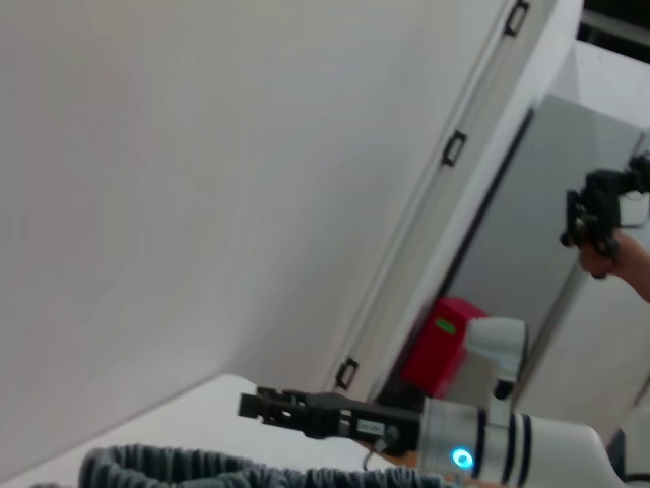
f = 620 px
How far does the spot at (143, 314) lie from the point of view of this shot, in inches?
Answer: 20.8 inches
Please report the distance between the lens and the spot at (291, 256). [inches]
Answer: 30.4 inches
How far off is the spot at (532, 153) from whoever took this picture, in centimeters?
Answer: 188.5 centimeters
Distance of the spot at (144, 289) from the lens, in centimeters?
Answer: 51.1 centimeters
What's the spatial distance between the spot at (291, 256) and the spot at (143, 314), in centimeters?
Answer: 27.4 centimeters
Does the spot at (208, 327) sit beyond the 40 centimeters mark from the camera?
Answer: yes
